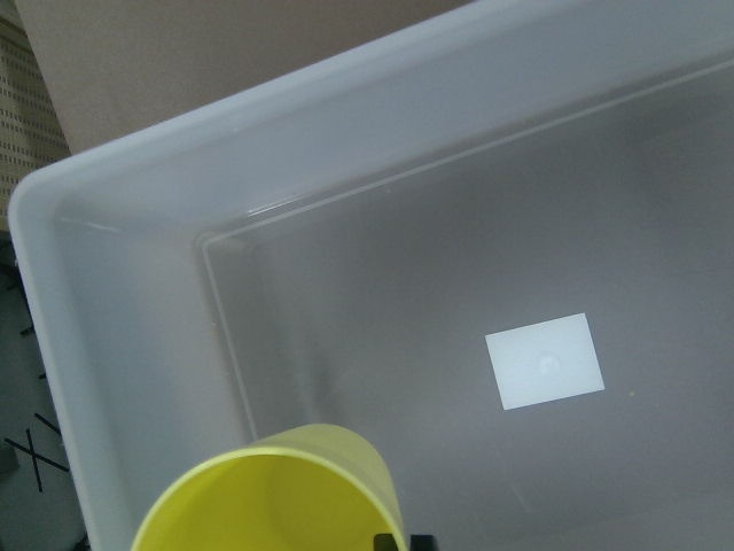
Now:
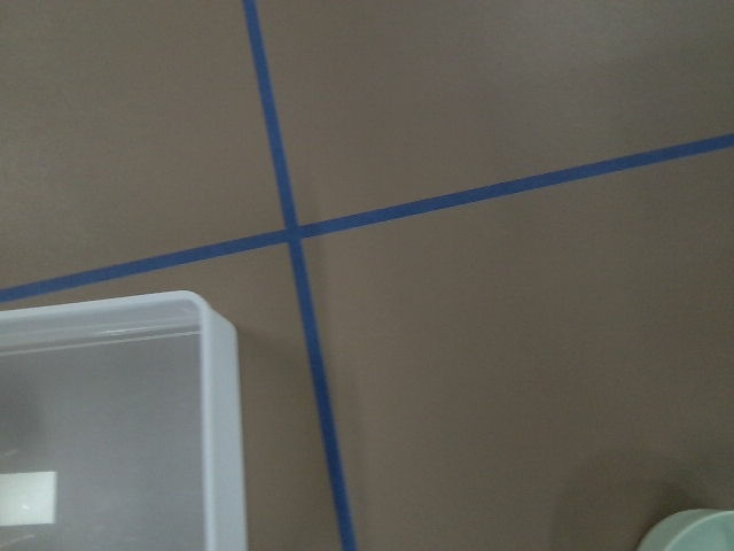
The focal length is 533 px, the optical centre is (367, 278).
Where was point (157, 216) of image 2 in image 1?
out of view
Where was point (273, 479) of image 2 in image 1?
out of view
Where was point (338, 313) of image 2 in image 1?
out of view
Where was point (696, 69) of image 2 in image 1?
out of view
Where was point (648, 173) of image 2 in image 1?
out of view
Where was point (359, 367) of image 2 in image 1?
out of view
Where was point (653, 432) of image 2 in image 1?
out of view
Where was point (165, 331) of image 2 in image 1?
[699, 64]
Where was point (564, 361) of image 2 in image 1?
out of view
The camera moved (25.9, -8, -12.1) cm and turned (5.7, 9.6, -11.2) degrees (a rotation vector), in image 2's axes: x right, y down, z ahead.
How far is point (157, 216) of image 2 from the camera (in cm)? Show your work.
Match in image 1: out of view, so can't triangulate
Depth ≈ 39.3 cm
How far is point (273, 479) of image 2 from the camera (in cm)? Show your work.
Match in image 1: out of view, so can't triangulate
Depth ≈ 36.7 cm
